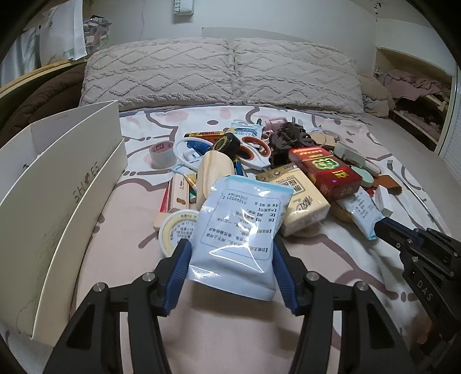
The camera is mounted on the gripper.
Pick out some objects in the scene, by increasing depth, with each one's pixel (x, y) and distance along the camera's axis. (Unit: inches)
1. tape roll: [180, 224]; 6.0 in
2. red box: [335, 180]; 6.3 in
3. black tape measure: [228, 144]; 9.0 in
4. tape roll: [162, 154]; 9.9 in
5. orange handled scissors: [253, 153]; 10.0 in
6. beige pillow: [161, 72]; 19.4 in
7. beige pillow: [282, 73]; 22.3 in

